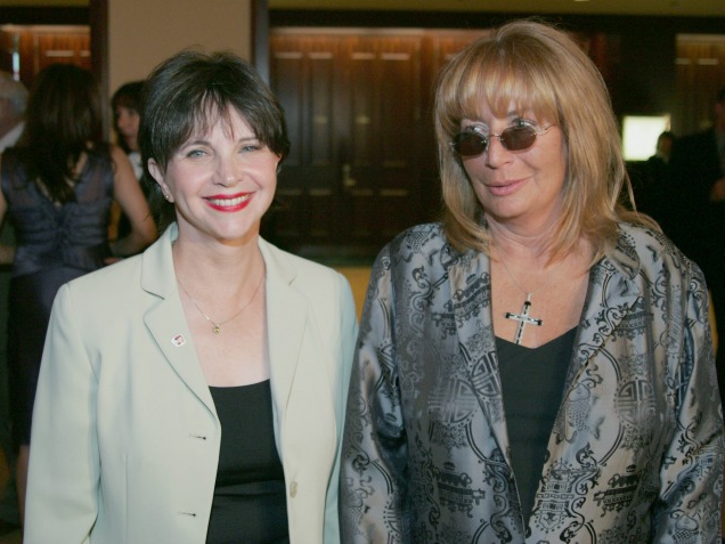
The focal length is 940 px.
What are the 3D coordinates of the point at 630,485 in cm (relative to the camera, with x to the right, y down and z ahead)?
(52, 41, 182)

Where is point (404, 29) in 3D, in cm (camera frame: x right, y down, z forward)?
(59, -347, 1346)

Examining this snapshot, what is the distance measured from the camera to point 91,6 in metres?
5.71

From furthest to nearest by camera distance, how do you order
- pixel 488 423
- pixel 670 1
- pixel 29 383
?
1. pixel 670 1
2. pixel 29 383
3. pixel 488 423

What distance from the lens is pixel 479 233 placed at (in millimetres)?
2007

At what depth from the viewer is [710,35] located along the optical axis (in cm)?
1371

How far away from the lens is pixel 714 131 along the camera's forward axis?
589cm

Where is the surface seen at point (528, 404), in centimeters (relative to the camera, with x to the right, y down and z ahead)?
(32, 26, 184)

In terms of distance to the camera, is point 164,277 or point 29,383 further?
point 29,383

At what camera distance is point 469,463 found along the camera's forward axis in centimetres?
181

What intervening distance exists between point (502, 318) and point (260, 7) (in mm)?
4270

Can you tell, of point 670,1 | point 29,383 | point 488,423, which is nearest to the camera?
point 488,423

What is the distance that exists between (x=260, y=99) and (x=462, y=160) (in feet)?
1.49

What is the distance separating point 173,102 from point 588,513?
3.87 ft

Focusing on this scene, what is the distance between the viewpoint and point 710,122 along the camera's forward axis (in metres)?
13.9

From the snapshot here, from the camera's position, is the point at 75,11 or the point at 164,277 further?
the point at 75,11

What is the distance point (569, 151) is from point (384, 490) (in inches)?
31.5

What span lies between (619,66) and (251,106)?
12.2 m

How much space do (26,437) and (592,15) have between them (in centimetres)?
1141

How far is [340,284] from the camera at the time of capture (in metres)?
2.24

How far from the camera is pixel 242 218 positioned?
198cm

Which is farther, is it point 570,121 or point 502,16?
point 502,16

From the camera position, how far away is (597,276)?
6.24ft
